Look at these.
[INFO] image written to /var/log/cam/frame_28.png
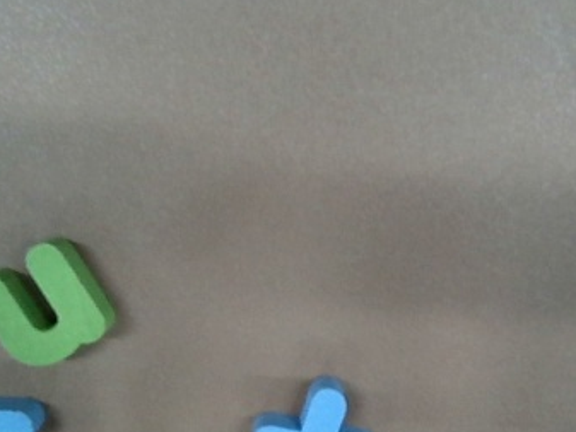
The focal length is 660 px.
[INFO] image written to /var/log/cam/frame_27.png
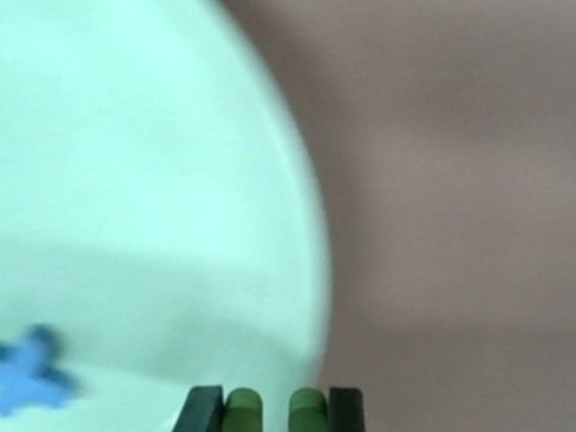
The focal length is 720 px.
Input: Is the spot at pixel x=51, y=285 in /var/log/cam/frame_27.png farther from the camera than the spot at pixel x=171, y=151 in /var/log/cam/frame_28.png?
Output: Yes
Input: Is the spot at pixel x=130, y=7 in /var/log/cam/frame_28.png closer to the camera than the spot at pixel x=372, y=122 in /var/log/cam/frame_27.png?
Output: Yes
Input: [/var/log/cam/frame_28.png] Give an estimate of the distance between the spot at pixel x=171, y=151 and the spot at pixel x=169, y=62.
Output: Approx. 1.8 centimeters
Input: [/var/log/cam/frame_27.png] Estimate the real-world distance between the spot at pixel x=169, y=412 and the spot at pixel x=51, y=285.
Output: Approx. 5.0 centimeters
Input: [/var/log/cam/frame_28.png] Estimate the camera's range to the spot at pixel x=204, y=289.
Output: Approx. 15.0 centimeters
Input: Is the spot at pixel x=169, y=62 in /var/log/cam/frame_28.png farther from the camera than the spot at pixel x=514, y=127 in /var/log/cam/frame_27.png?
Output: No
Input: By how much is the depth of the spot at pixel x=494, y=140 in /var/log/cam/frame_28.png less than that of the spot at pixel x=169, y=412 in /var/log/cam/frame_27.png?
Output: 6.5 centimeters
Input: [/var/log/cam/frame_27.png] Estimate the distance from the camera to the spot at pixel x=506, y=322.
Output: Approx. 19.7 centimeters
